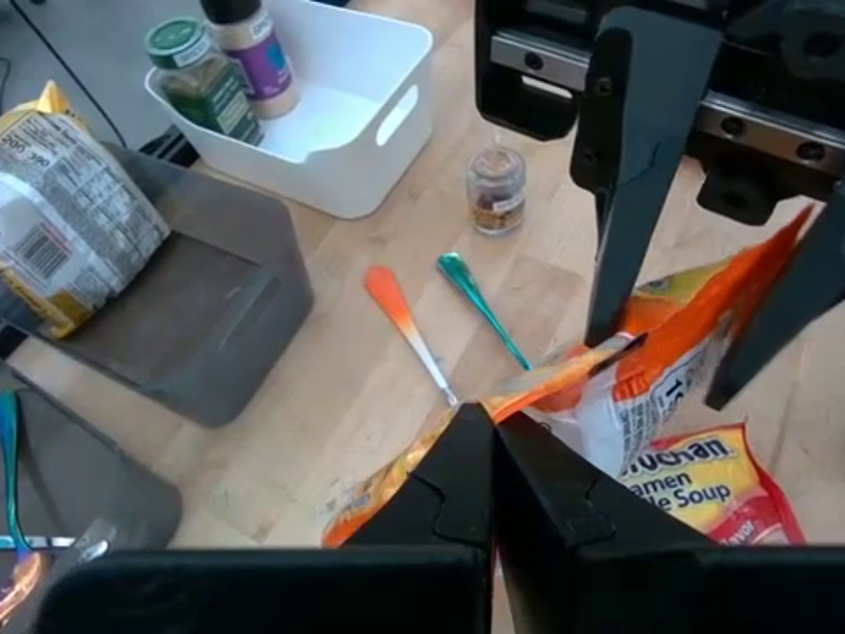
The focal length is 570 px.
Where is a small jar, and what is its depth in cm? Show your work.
Location: (497, 168)
Opposite edges: (496, 145), (496, 235)
Size in pixels = 235 - 145 = 90 px
Real size ≈ 6.2 cm
Distance from the camera = focal length × real size / size in pixels = 570 × 6.2 / 90 = 39.3 cm
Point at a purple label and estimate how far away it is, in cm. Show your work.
Location: (261, 64)
Opposite edges: (252, 46), (275, 94)
Size in pixels = √((275 - 252)² + (94 - 46)²) = 53 px
Real size ≈ 4.1 cm
Distance from the camera = focal length × real size / size in pixels = 570 × 4.1 / 53 = 44.1 cm
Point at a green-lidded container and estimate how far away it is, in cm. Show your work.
Location: (199, 80)
Opposite edges: (174, 106), (233, 67)
Size in pixels = √((233 - 174)² + (106 - 67)²) = 71 px
Real size ≈ 5.3 cm
Distance from the camera = focal length × real size / size in pixels = 570 × 5.3 / 71 = 42.5 cm
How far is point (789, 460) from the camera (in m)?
0.314
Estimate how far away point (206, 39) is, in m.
0.404
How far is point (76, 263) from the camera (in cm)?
38.3
